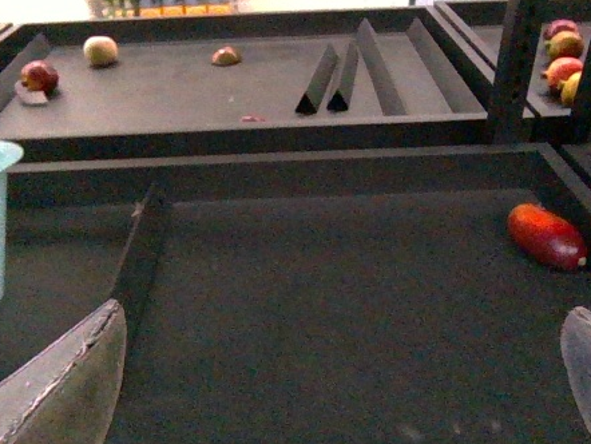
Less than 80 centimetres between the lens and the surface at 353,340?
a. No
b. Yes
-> b
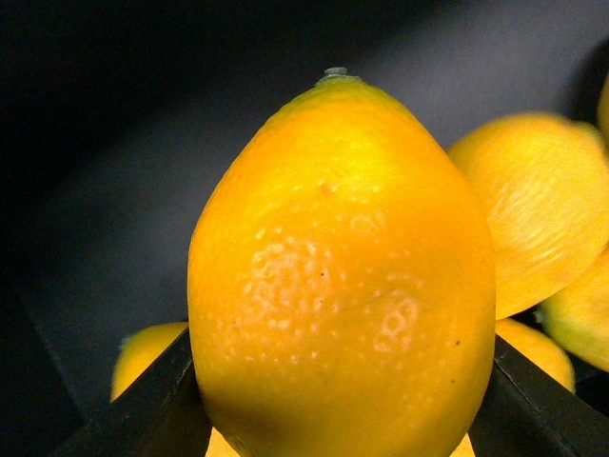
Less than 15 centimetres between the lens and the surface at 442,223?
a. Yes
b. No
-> a
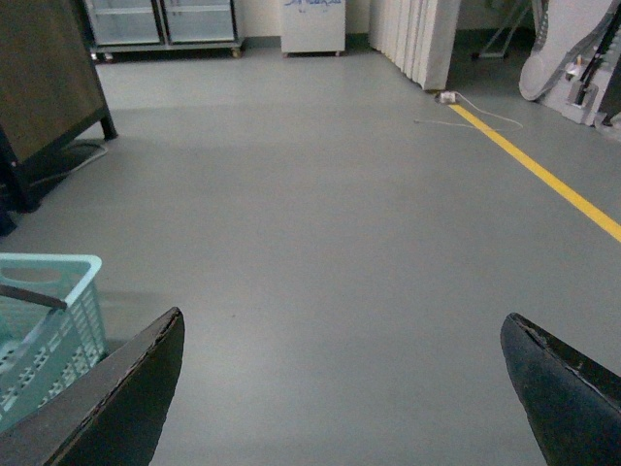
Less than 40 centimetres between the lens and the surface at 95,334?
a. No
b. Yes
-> a
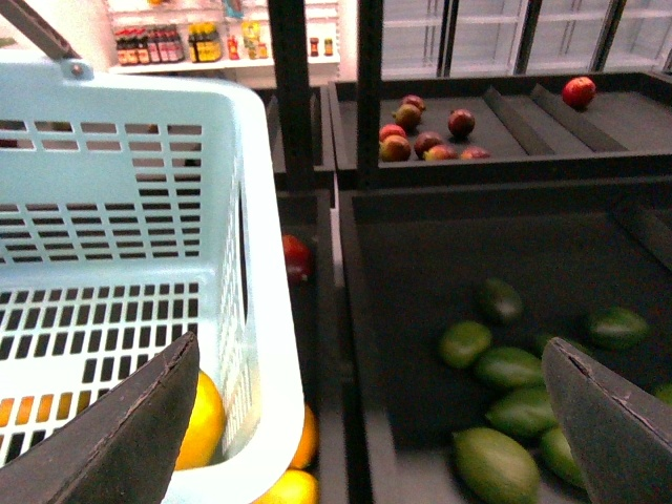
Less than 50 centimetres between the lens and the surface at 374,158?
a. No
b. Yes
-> a
